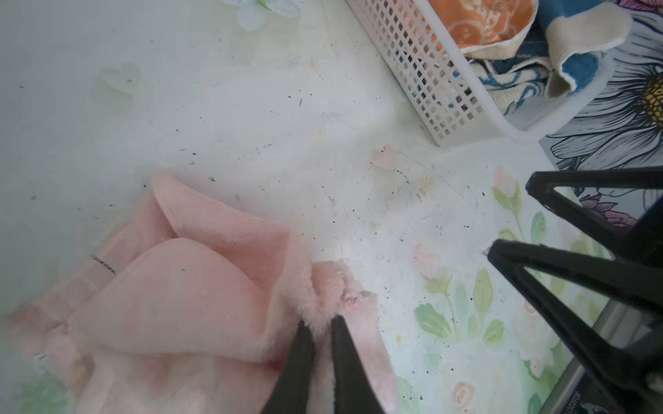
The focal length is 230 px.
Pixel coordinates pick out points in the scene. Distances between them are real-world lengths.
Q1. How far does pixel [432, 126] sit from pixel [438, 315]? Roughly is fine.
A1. Straight-line distance, pixel [438, 315] to pixel [432, 126]: 22 centimeters.

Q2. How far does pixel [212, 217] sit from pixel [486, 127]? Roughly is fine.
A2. Straight-line distance, pixel [486, 127] to pixel [212, 217]: 28 centimeters.

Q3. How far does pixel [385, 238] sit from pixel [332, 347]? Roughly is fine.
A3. Straight-line distance, pixel [332, 347] to pixel [385, 238]: 20 centimeters.

